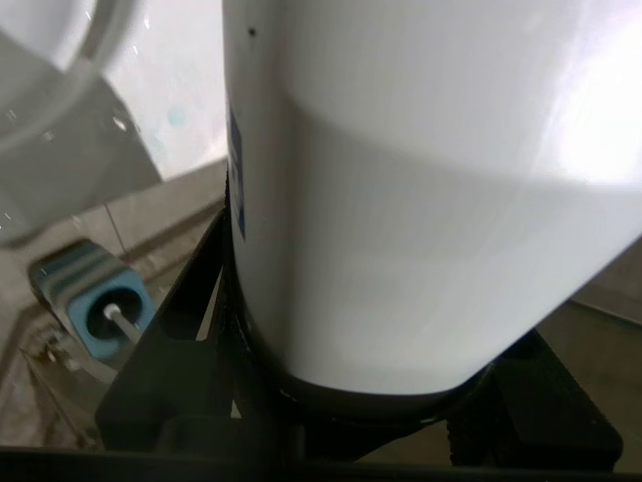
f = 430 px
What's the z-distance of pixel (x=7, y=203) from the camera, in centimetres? 24.3 centimetres
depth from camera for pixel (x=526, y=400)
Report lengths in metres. 0.072 metres
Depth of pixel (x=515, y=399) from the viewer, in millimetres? 72 millimetres
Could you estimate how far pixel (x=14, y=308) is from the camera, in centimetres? 59.3 centimetres
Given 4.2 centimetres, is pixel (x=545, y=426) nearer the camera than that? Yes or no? No
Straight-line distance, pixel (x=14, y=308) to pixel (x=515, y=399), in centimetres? 71.2 centimetres
